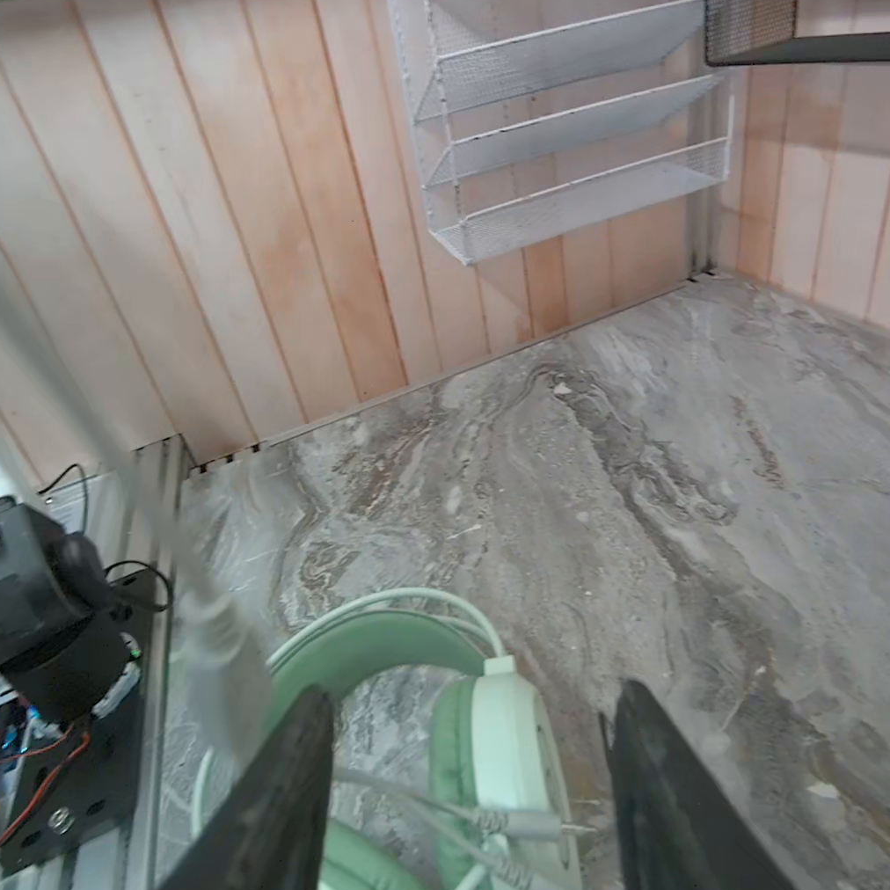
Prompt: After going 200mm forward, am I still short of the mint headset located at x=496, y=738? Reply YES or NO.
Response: NO

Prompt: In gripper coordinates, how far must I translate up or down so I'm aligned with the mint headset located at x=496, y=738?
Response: Go 147mm down.

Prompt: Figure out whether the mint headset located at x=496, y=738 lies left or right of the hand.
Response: The mint headset located at x=496, y=738? right.

